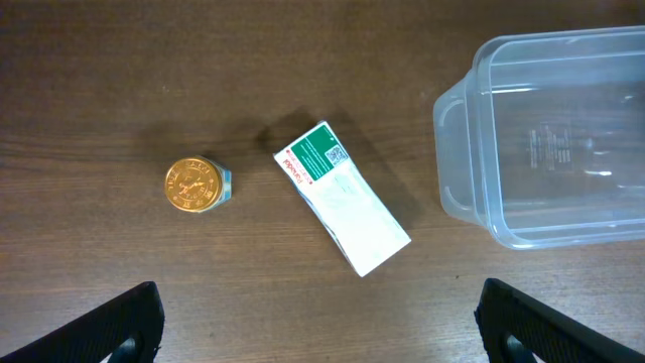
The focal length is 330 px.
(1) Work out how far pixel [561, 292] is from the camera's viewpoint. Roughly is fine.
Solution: approximately 12 in
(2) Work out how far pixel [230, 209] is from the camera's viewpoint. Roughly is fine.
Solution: approximately 11 in
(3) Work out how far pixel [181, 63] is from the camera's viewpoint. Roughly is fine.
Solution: approximately 11 in
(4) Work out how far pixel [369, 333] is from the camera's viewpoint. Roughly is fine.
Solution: approximately 12 in
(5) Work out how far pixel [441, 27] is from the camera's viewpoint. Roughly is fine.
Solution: approximately 12 in
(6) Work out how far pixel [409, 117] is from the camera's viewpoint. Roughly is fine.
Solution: approximately 12 in
